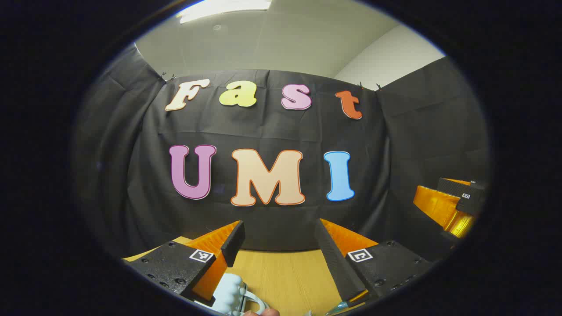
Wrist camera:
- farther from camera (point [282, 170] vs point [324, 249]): Point [282, 170].
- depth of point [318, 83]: 661 mm.
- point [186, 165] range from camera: 577 mm.
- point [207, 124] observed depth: 603 mm.
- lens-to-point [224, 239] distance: 97 mm.
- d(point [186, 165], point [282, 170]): 469 mm.
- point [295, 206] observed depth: 601 mm.
